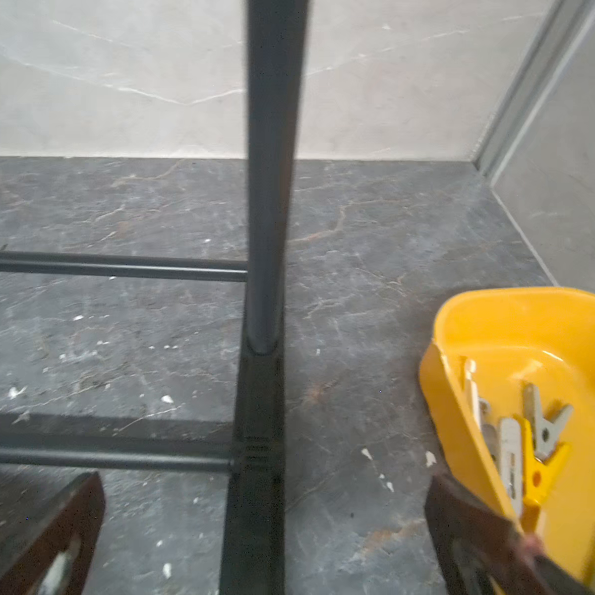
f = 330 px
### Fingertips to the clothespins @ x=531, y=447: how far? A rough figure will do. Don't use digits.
Twenty-four centimetres.

